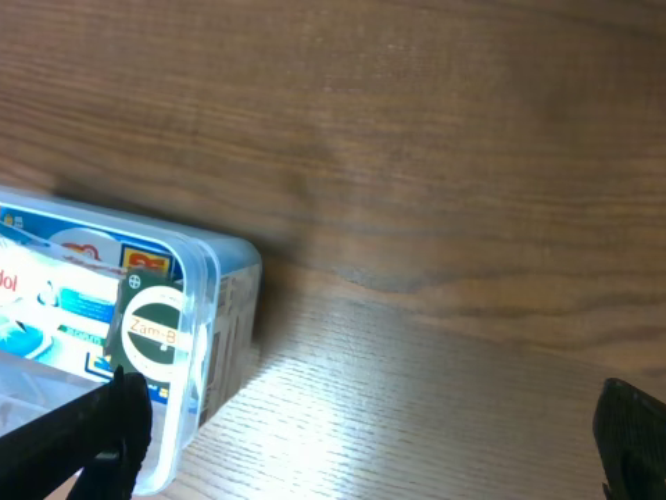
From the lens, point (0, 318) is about 318 millimetres away.
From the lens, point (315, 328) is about 308 millimetres away.
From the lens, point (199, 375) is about 249 millimetres away.
